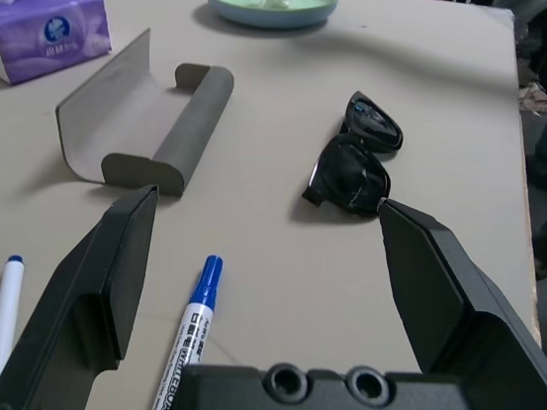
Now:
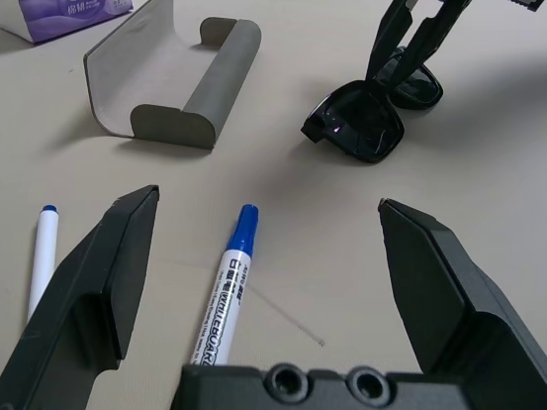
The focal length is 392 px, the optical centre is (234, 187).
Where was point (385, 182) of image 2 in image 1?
[347, 232]
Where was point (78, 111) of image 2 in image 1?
[50, 155]
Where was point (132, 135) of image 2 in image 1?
[102, 181]
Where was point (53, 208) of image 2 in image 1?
[19, 258]
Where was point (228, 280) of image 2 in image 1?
[189, 336]
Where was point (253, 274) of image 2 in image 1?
[215, 328]
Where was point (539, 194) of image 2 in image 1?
[491, 244]
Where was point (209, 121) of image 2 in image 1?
[177, 170]
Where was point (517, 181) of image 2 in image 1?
[472, 231]
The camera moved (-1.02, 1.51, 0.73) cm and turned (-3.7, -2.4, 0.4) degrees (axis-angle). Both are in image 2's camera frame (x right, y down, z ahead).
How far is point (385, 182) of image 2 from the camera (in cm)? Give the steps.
In image 1: (347, 232)
Lens distortion: small
With the camera's turn undone = (347, 232) rotated by (3.7, 2.4, -0.4) degrees = (365, 206)
Shift in y = 206 - 182 = 24 px
Pixels from centre = 206 - 187 = 19 px
Depth = (focal length × move down - pixels from centre × move ahead) / shift = (392 × 1.51 - 19 × 0.73) / 24 = (591.92 - 13.87) / 24 = 578.05 / 24 = 24.1 cm
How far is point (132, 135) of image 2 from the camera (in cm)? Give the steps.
In image 1: (102, 181)
Lens distortion: small
With the camera's turn undone = (102, 181) rotated by (3.7, 2.4, -0.4) degrees = (120, 157)
Shift in y = 157 - 135 = 22 px
Pixels from centre = 157 - 187 = -30 px
Depth = (focal length × move down - pixels from centre × move ahead) / shift = (392 × 1.51 - (-30) × 0.73) / 22 = (591.92 - (-21.9)) / 22 = 613.82 / 22 = 27.9 cm
